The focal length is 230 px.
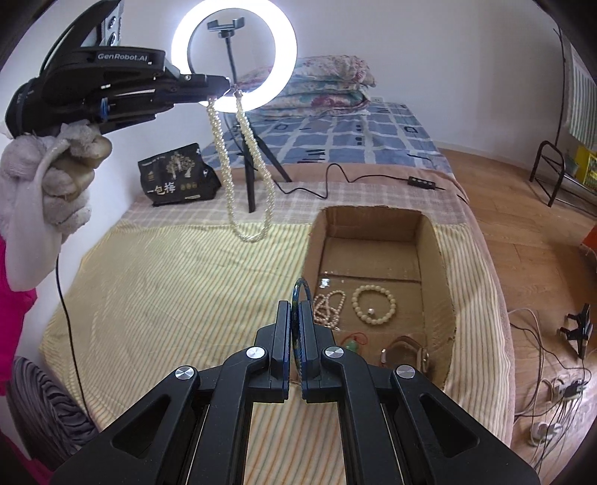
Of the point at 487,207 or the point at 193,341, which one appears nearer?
the point at 193,341

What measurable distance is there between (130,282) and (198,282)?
18.3 centimetres

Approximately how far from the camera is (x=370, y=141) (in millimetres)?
714

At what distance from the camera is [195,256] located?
0.42m

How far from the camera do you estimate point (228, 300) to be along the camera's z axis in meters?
0.33

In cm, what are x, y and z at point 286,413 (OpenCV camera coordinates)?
(-0.9, 18.7, 21.1)

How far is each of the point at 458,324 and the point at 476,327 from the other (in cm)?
3.2

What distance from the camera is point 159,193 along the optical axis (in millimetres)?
555

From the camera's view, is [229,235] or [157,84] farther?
[229,235]

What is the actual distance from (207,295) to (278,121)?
39.39 inches

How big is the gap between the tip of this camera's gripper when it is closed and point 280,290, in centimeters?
20.5

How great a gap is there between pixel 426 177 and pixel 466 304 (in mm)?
362

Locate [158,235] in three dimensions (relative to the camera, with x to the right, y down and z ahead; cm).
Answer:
(-32.3, -2.9, 48.2)

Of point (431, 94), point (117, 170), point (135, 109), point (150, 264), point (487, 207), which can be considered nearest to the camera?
point (135, 109)

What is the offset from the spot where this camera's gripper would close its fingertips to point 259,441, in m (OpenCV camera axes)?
(-0.040, 0.182, 0.059)

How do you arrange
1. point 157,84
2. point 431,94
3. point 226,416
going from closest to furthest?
point 226,416 → point 157,84 → point 431,94

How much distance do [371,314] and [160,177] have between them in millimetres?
603

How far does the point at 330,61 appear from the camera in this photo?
31.08 inches

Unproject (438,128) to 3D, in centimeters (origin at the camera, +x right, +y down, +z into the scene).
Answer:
(102.4, -85.2, 123.0)

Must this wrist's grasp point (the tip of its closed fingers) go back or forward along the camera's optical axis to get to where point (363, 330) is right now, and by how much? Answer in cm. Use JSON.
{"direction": "forward", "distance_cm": 13.5}

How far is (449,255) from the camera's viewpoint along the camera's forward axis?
0.31m

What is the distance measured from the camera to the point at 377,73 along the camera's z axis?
110.0cm

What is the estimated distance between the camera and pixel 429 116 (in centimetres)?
119.5

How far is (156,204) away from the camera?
59.4cm

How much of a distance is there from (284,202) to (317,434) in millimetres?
424

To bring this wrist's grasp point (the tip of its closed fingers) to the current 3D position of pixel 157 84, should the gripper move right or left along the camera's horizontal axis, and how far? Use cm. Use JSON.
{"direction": "left", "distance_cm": 9.5}

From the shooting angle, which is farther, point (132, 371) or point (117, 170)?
point (117, 170)
